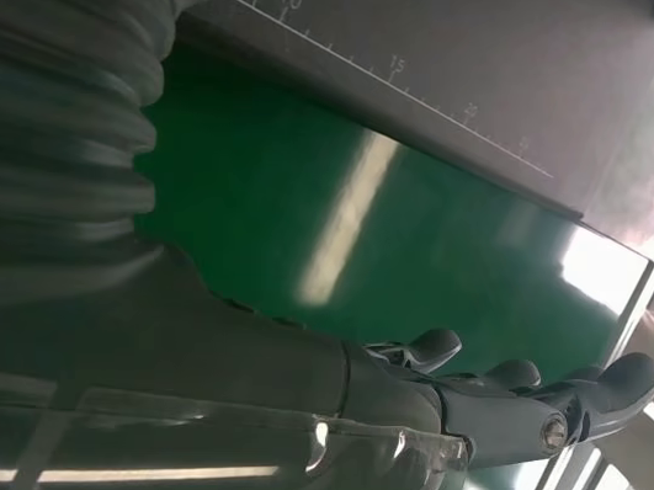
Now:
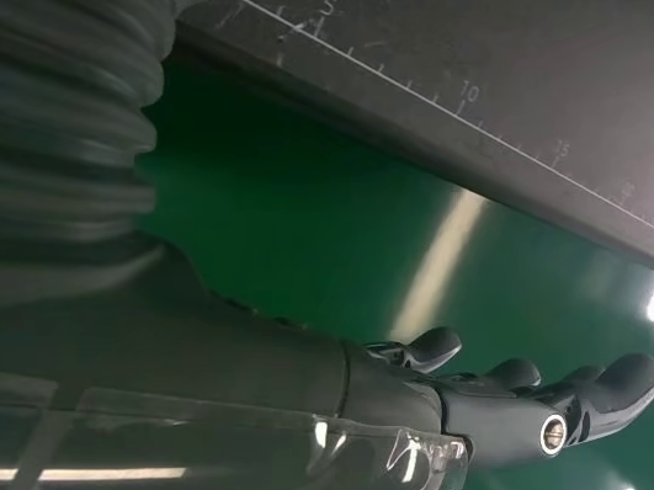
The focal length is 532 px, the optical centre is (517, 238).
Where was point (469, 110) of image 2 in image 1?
[294, 16]
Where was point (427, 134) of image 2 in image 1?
[251, 36]
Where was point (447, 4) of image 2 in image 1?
out of view
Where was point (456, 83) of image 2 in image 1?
out of view
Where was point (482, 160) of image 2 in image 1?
[312, 66]
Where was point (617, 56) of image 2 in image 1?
out of view
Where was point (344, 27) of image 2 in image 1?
out of view
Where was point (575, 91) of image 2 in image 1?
[406, 8]
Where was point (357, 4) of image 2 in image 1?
out of view
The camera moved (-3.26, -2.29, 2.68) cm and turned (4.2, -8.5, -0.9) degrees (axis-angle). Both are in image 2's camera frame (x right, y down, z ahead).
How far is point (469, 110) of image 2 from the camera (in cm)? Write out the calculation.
Same point in image 1: (294, 16)
Lens distortion: small
With the camera's turn undone = (294, 16) rotated by (-4.2, 8.5, 0.9) degrees = (389, 67)
Shift in x = 389 - 469 = -80 px
Pixels from centre = 389 - 517 = -128 px
Depth = (focal length × move right - pixels from centre × move ahead) / shift = (532 × (-3.26) - (-128) × 2.68) / (-80) = (-1734.32 - (-343.04)) / (-80) = -1391.28 / (-80) = 17.4 cm
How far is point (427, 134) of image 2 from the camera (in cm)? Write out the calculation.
Same point in image 1: (251, 36)
Lens distortion: small
With the camera's turn undone = (251, 36) rotated by (-4.2, 8.5, 0.9) degrees = (351, 87)
Shift in x = 351 - 427 = -76 px
Pixels from centre = 351 - 517 = -166 px
Depth = (focal length × move right - pixels from centre × move ahead) / shift = (532 × (-3.26) - (-166) × 2.68) / (-76) = (-1734.32 - (-444.88)) / (-76) = -1289.44 / (-76) = 17.0 cm
